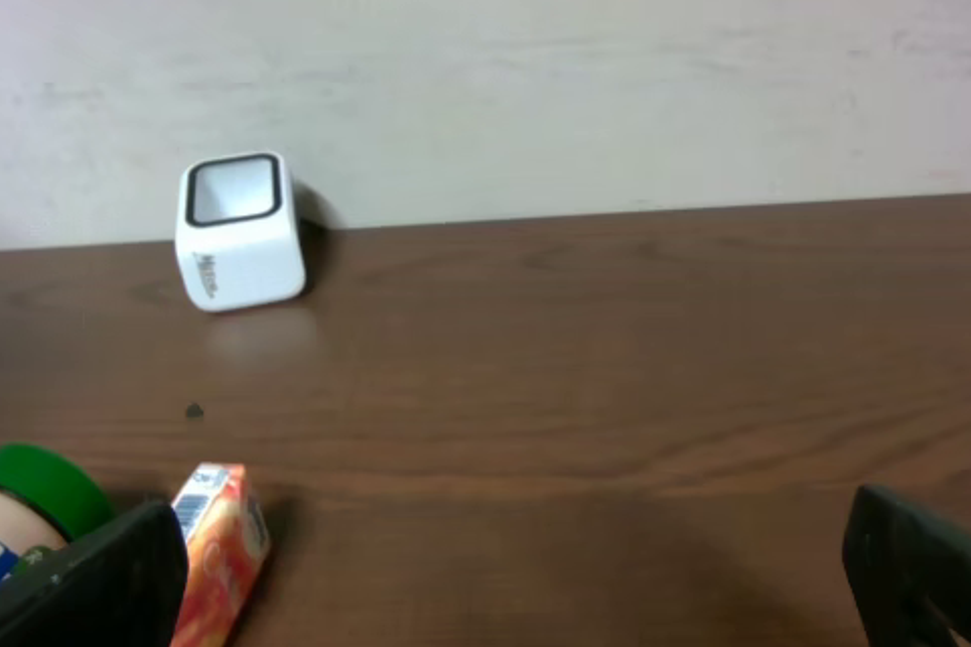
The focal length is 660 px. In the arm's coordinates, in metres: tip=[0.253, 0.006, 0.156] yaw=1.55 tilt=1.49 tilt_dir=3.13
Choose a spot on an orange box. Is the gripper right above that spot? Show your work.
Orange box: pixel (216, 504)
Spot straight below the gripper: below the image
Offset right in the image ≈ -0.124 m
Offset up in the image ≈ 0.120 m
Image right, in the arm's axes = (cos(yaw), sin(yaw)) = (cos(1.55), sin(1.55)) = (0.021, 1.000)
Image up, in the arm's axes = (-sin(yaw), cos(yaw)) = (-1.000, 0.021)
Move = offset right × image right + offset up × image up = -0.124 × (0.021, 1.000) + 0.120 × (-1.000, 0.021) = (-0.123, -0.121) m
Target = tip + move = (0.253, 0.006) + (-0.123, -0.121) = (0.130, -0.115) m
Length of the move = √((-0.123)² + (-0.121)²) = 0.173 m
Lined up (within 0.02 m)? 0.173 ≥ 0.02, so no
